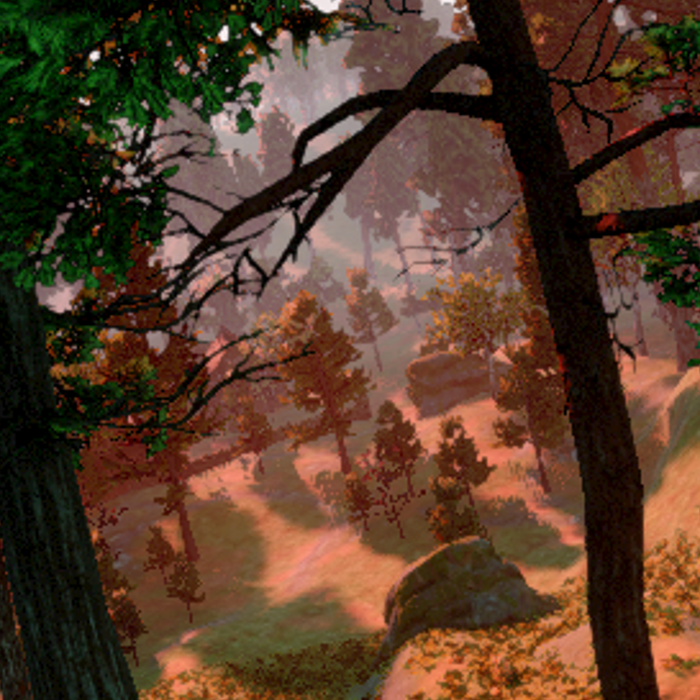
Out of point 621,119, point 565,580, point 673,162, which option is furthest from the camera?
point 673,162

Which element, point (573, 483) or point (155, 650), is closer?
point (155, 650)

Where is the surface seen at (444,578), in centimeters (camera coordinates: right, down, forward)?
(314, 755, 3020)

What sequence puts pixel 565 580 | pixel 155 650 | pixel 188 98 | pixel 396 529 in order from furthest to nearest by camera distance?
pixel 396 529 > pixel 155 650 > pixel 565 580 > pixel 188 98

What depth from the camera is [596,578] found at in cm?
680

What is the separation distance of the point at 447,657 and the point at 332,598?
63.2 feet

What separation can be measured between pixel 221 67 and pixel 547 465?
4960cm

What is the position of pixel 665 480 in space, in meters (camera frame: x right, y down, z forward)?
(14.75, 5.74, 41.31)

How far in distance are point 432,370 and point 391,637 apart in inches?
1581

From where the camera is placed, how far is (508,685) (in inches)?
903

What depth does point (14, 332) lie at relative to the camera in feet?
42.8

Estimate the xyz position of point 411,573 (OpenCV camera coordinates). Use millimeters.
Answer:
(2024, 7500, 30580)

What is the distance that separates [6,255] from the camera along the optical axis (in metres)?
5.23

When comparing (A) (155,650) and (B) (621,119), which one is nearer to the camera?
(A) (155,650)

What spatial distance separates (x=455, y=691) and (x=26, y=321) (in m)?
16.0

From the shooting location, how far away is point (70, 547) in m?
14.0

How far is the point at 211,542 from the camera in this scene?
57.7 meters

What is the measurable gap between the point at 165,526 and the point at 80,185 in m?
58.0

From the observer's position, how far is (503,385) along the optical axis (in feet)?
161

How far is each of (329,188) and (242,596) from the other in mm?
47883

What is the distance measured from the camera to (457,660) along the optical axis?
84.1 feet

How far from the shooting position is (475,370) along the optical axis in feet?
226

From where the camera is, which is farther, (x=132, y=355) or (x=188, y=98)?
(x=132, y=355)
